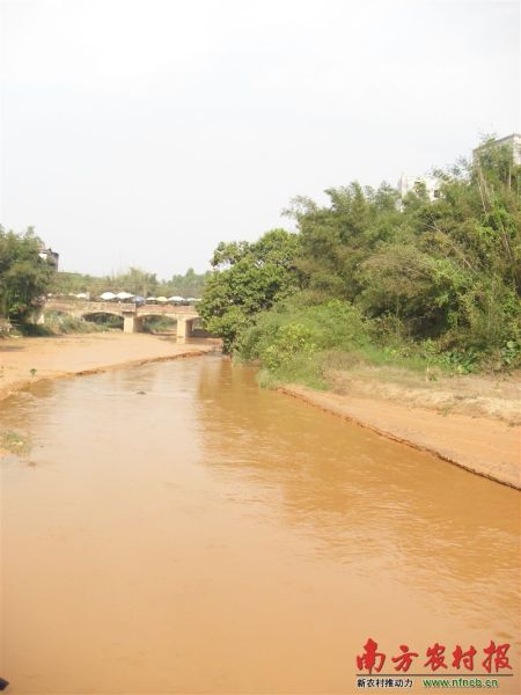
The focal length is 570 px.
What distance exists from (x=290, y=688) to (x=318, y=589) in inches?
55.4

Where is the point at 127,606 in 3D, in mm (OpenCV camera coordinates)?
(-1068, 2084, 4574)

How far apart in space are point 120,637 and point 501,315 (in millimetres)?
13223

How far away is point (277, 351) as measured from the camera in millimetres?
19547

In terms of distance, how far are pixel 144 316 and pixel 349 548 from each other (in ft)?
183

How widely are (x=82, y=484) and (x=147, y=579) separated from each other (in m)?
2.99

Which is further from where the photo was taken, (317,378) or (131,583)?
(317,378)

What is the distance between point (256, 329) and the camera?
75.9ft

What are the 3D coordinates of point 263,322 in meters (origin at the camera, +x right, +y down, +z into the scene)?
(0.12, -1.00, 22.84)

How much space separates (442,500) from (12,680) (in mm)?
5721

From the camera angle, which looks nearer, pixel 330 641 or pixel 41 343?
pixel 330 641

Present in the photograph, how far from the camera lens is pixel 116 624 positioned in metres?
4.30

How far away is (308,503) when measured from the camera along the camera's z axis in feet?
24.6

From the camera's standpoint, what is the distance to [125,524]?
639 cm

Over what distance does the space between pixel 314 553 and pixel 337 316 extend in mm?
14791

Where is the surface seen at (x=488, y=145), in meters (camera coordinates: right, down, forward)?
(7.34, -6.52, 18.33)

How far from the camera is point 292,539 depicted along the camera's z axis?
245 inches

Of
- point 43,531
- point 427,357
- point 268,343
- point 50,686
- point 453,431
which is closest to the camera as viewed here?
point 50,686

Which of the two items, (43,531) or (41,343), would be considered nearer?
(43,531)

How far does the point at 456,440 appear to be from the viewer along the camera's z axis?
1012 centimetres

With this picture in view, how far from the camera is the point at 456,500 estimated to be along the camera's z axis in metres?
7.68

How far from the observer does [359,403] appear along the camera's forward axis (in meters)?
13.9

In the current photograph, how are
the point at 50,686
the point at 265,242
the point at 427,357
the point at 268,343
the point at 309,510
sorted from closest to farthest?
the point at 50,686
the point at 309,510
the point at 427,357
the point at 268,343
the point at 265,242
